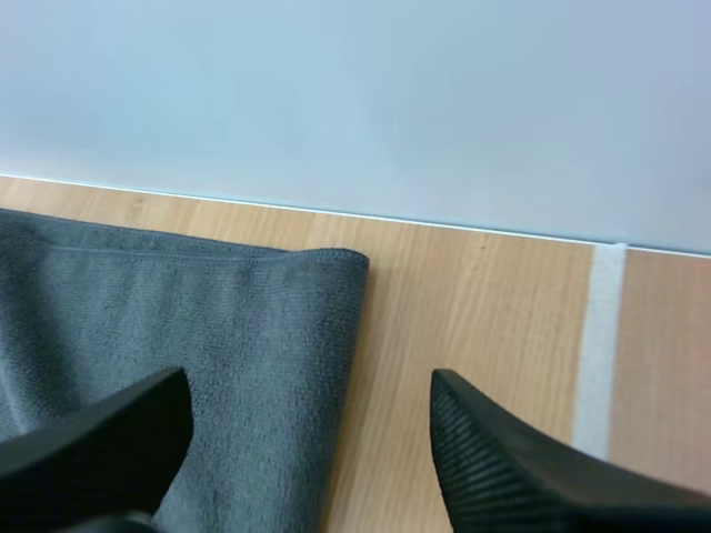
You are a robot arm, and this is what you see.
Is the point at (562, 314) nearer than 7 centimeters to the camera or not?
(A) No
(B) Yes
A
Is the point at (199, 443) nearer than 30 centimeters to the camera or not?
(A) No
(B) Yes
B
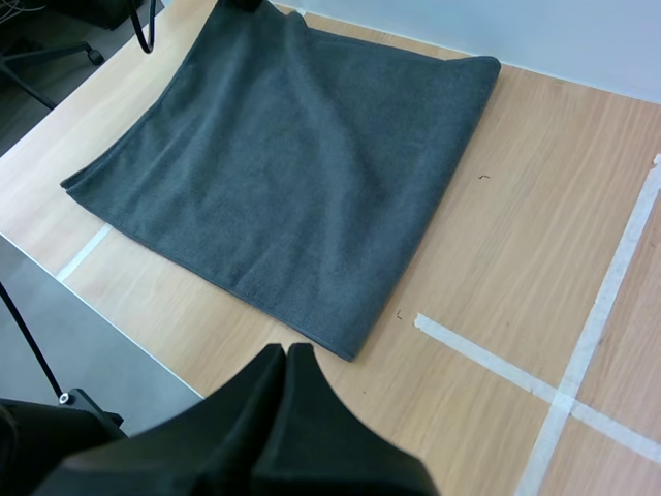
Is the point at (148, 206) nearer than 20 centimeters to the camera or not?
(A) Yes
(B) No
B
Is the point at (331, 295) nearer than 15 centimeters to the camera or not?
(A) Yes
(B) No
B
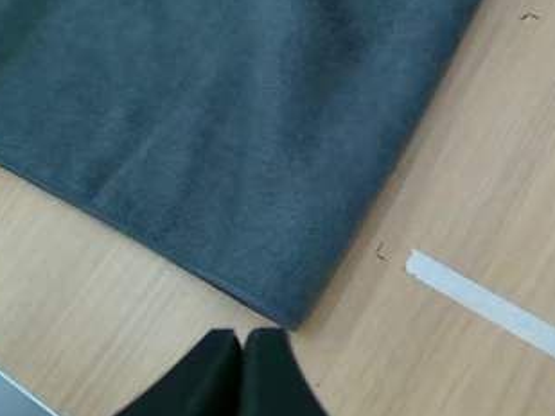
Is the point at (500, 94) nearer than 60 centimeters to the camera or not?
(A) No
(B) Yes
B
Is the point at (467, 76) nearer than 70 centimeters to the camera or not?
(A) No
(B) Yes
B
